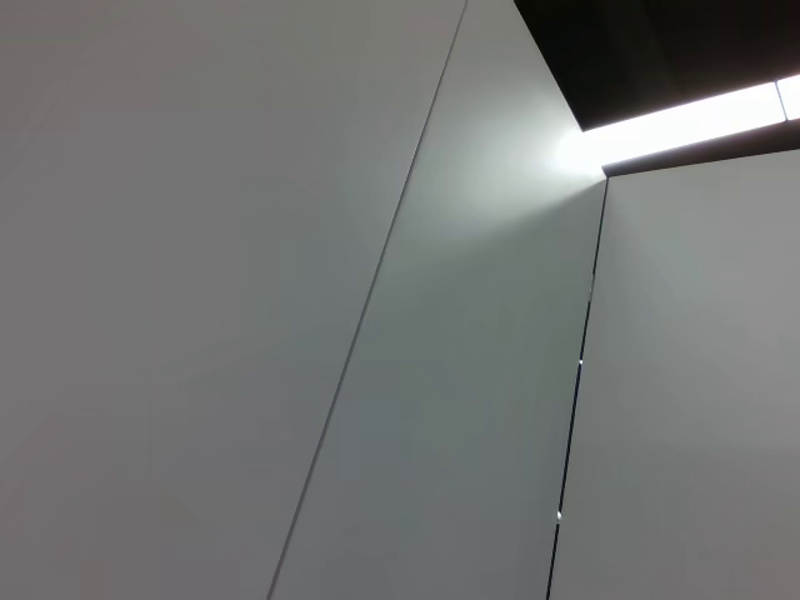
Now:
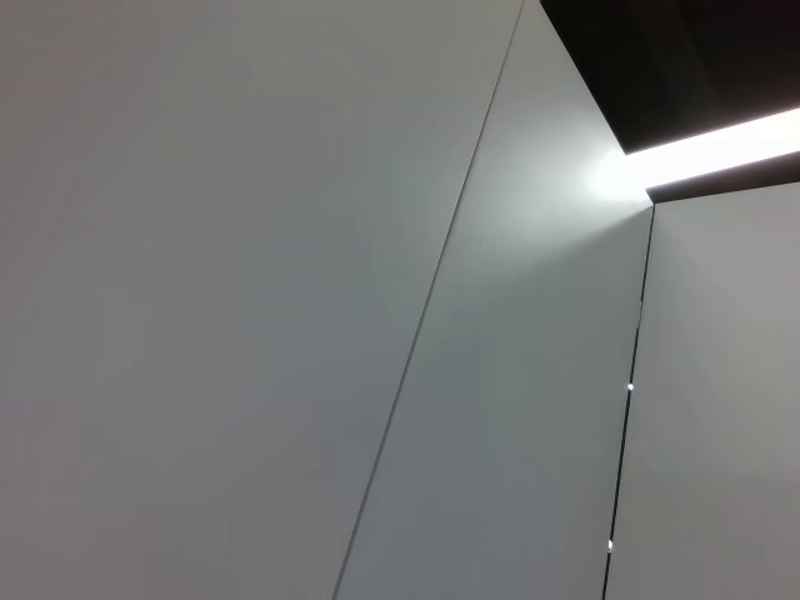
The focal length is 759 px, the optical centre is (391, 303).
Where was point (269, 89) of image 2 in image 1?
[205, 49]
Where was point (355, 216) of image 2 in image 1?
[299, 186]
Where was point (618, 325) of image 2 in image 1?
[569, 300]
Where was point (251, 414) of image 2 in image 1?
[186, 391]
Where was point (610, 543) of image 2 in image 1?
[559, 514]
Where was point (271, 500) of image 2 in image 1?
[208, 480]
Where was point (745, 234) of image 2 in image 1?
[695, 210]
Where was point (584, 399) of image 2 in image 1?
[535, 374]
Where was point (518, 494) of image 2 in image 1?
[467, 469]
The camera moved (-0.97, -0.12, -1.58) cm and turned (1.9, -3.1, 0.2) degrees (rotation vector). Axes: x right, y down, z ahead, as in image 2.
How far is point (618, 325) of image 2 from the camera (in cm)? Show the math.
Same point in image 1: (569, 300)
Lens distortion: small
With the camera's turn undone = (569, 300) rotated by (-1.9, 3.1, -0.2) degrees = (613, 325)
Parallax in x = 613 - 618 = -5 px, too small to triangulate
Depth ≈ 101.0 cm
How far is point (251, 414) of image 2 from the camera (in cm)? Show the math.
Same point in image 1: (186, 391)
Lens distortion: small
With the camera's turn undone = (186, 391) rotated by (-1.9, 3.1, -0.2) degrees = (229, 416)
Parallax in x = 229 - 251 = -22 px
Pixels from centre = 229 - 391 = -162 px
Depth = (focal length * move right - pixels from centre * move ahead) / parallax = (759 * (-0.97) - (-162) * (-1.58)) / (-22) = (-736.23 - 255.96) / (-22) = -992.19 / (-22) = 45.1 cm
